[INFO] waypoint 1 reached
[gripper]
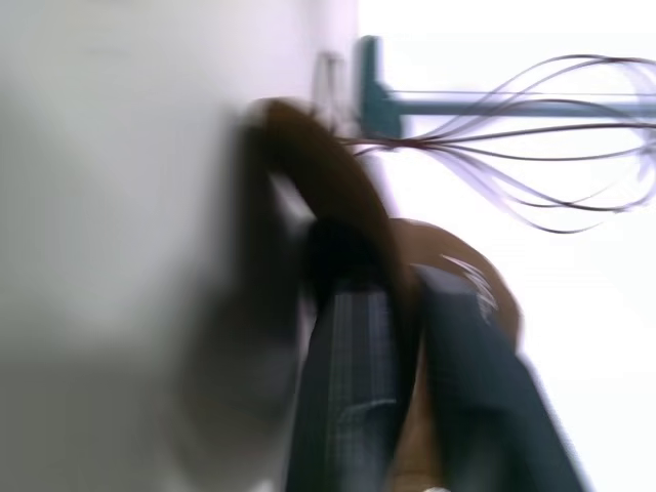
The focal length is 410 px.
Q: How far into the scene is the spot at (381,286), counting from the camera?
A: Maybe 7.8 cm.
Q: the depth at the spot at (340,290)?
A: Approximately 7.6 cm.
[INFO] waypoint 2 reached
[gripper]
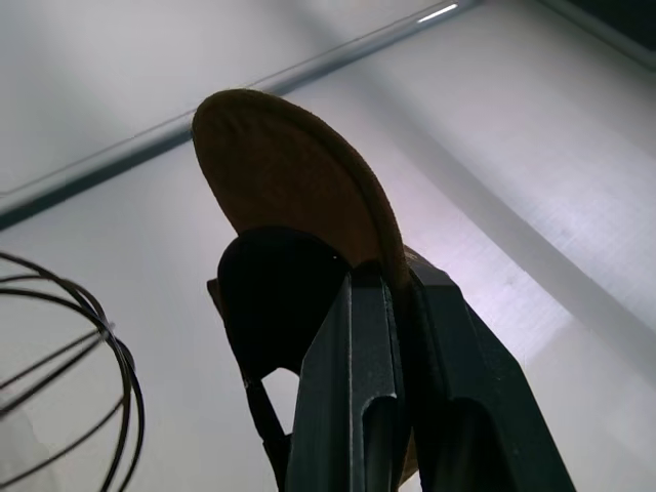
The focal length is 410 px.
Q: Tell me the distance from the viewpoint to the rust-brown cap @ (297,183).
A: 11.0 cm, roughly.
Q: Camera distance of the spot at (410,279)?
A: Around 8.1 cm.
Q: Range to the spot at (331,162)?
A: Its depth is about 9.4 cm.
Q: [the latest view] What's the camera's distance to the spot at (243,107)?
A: Looks like 10.9 cm.
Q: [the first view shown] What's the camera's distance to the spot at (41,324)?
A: Somewhere near 6.8 cm.
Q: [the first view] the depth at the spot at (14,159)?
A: Around 6.2 cm.
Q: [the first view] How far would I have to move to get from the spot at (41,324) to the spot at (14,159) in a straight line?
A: Best guess: 2.7 cm.
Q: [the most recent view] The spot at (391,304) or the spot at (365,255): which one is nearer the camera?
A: The spot at (391,304), it seems.
